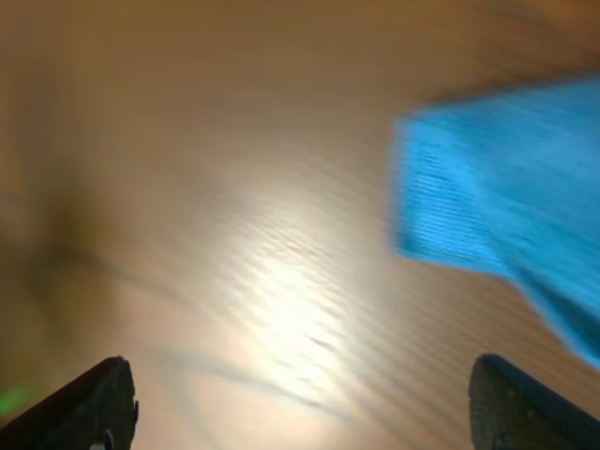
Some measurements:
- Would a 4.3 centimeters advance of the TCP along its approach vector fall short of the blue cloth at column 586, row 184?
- Yes
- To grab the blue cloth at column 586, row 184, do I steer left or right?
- Right
